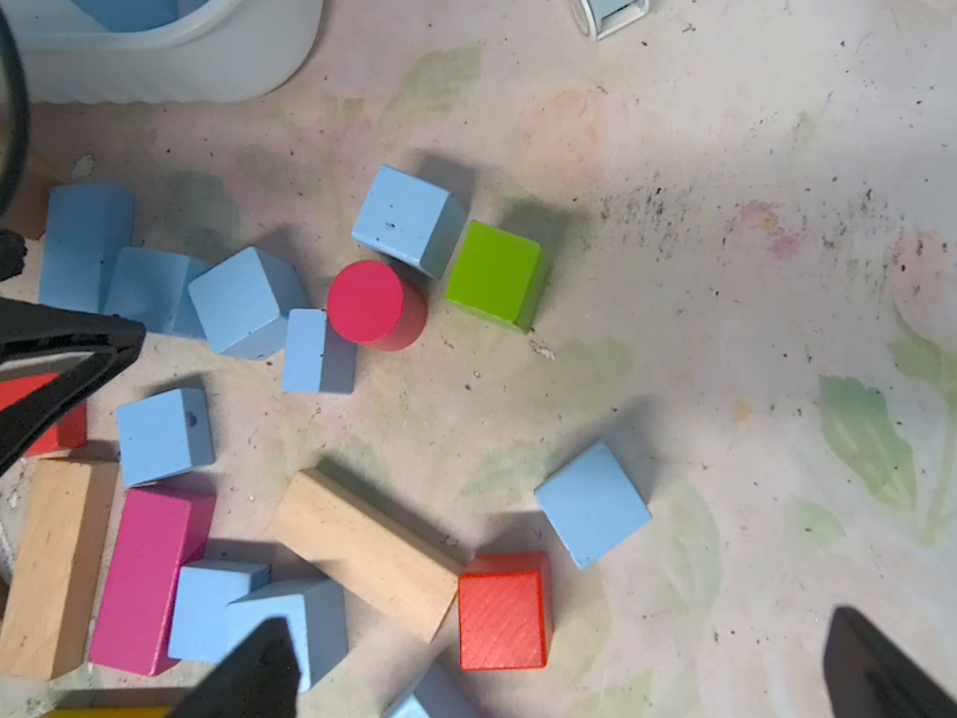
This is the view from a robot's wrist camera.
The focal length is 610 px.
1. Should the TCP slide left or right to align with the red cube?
left
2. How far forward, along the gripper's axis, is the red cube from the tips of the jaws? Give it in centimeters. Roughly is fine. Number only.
8
